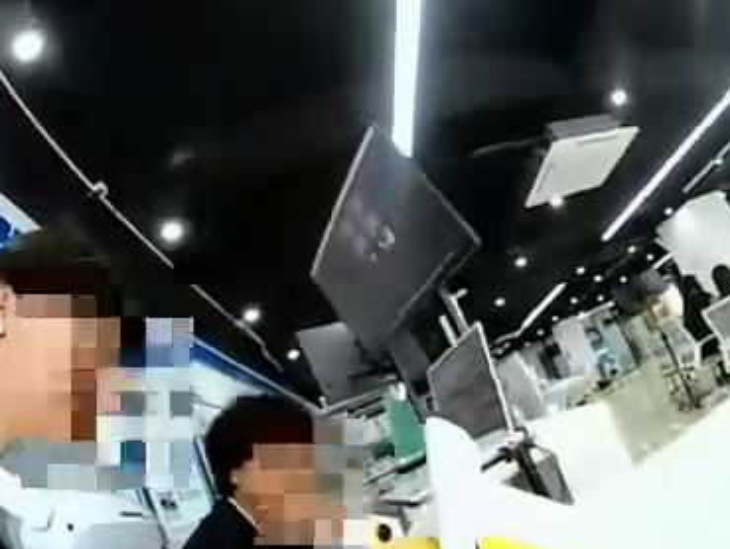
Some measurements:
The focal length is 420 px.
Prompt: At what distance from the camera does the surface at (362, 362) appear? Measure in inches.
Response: 70.1 inches

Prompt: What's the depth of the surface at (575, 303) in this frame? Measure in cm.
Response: 528.3 centimetres

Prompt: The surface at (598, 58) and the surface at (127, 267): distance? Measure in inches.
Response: 149.1 inches

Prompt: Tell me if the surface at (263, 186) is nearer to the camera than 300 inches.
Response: yes

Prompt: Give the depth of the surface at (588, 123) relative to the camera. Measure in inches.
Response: 113.0 inches

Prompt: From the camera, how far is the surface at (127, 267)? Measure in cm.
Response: 283.9 centimetres

